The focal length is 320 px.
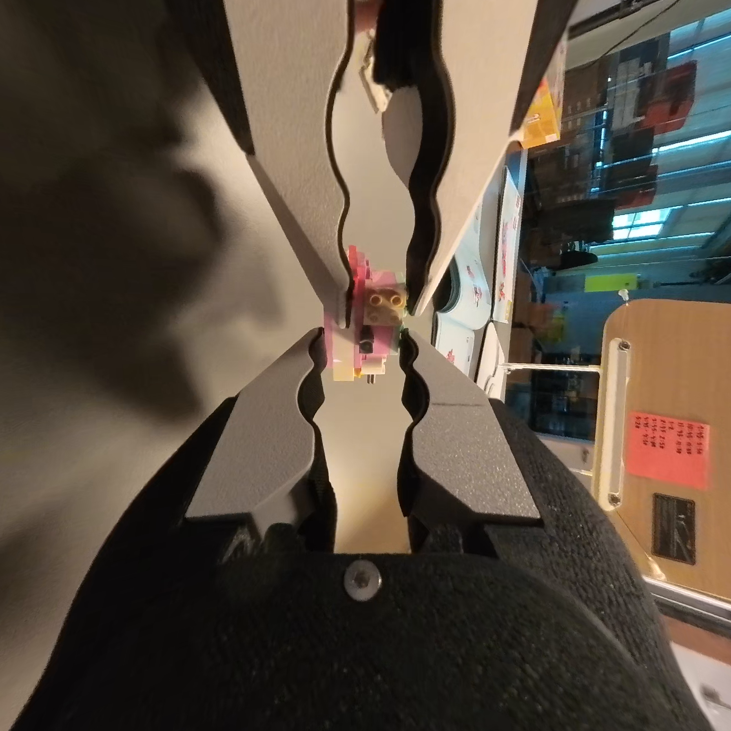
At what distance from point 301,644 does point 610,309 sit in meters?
5.34

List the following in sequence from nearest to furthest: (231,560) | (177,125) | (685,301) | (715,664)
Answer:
(231,560) → (177,125) → (685,301) → (715,664)

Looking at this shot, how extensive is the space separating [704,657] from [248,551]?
5.52 metres

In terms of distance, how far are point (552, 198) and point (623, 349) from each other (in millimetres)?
4433

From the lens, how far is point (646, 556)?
14.54 inches

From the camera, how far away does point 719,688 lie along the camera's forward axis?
319.4cm

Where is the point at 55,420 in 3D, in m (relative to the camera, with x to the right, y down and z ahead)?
(-0.090, 0.016, 0.093)

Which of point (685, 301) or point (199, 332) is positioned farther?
point (685, 301)

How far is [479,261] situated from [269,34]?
0.38 m

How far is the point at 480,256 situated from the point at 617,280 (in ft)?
18.22

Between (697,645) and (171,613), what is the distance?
3.28 m

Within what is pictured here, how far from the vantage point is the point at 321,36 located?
0.216ft

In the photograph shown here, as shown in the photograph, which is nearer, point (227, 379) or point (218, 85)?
point (218, 85)

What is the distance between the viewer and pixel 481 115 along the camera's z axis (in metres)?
0.08

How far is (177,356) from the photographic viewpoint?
0.12 m

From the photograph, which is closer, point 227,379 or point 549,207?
point 227,379

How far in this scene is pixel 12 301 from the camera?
84mm

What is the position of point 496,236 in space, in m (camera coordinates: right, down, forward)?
(0.205, -0.201, 0.487)

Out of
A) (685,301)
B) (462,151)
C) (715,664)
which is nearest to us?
(462,151)

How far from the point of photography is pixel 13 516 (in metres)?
0.09

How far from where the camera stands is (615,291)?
4378 mm

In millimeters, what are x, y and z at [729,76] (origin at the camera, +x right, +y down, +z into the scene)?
(3619, -2879, 3088)

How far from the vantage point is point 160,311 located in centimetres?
11.3
